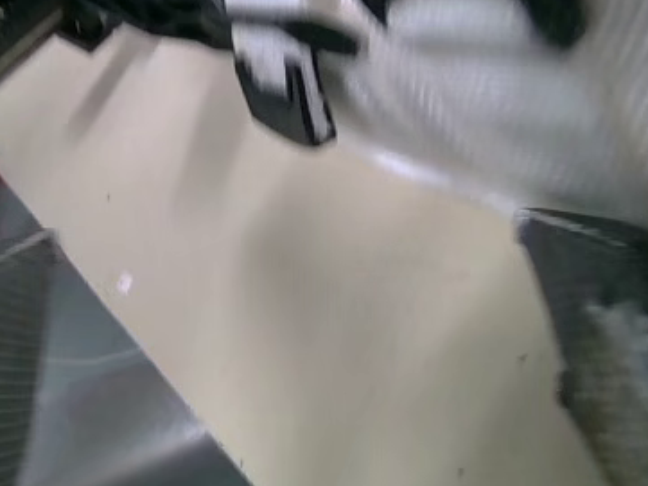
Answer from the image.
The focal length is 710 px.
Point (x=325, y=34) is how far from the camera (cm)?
About 10 centimetres
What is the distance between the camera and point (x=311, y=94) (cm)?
About 11 centimetres
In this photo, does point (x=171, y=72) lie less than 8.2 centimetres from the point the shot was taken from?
No
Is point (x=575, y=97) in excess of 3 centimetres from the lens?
Yes
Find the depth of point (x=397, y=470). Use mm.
About 125 millimetres
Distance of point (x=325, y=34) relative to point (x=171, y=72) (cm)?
About 10 centimetres
